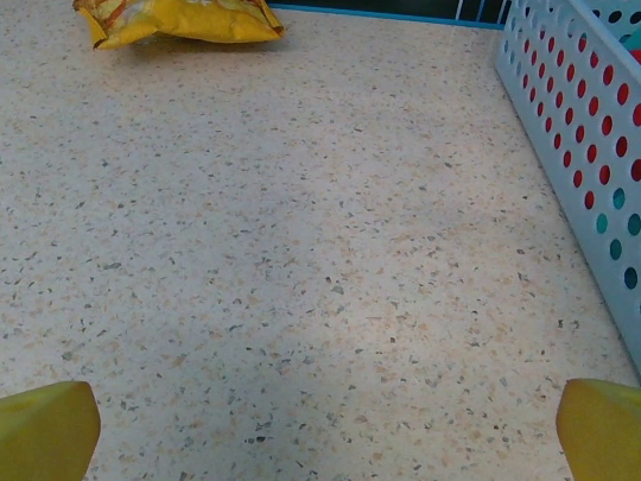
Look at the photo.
[INFO] larger camera distance the point at (x=481, y=272) or the point at (x=465, y=89): the point at (x=465, y=89)
[INFO] far object the point at (x=340, y=397) vs the point at (x=105, y=277): the point at (x=105, y=277)
[INFO] camera-to-point at (x=347, y=335) distance: 0.189 metres
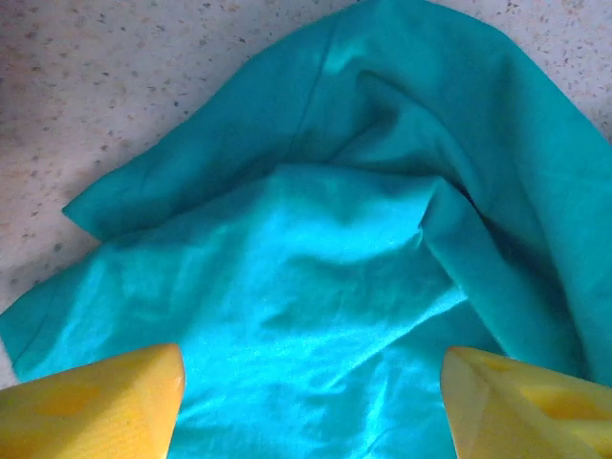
[INFO] larger camera distance the point at (x=360, y=107) or the point at (x=392, y=342): the point at (x=392, y=342)
[INFO] camera-to-point at (x=333, y=424) distance: 0.212 metres
